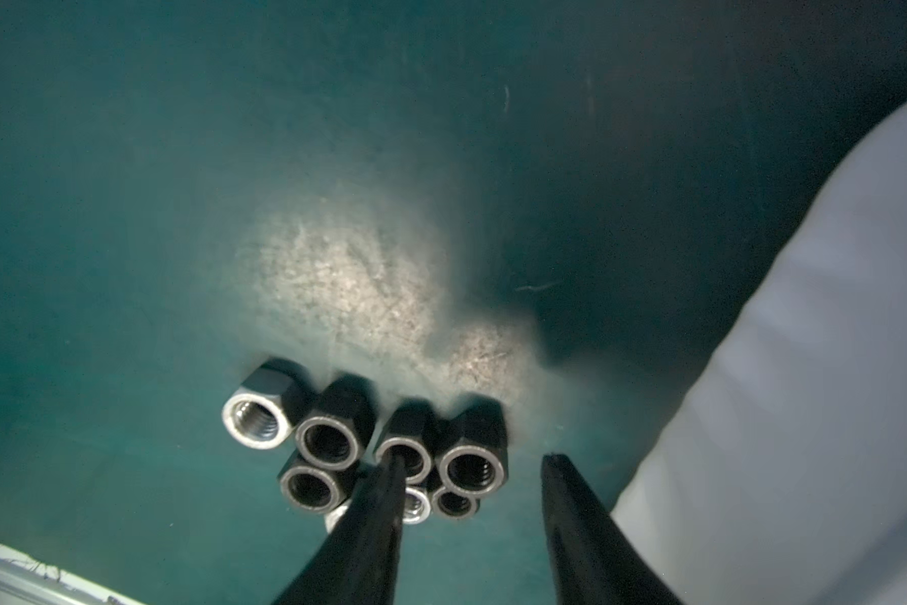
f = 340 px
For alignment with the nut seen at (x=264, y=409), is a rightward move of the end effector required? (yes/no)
No
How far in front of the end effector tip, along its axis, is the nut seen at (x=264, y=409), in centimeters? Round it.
Around 3 cm
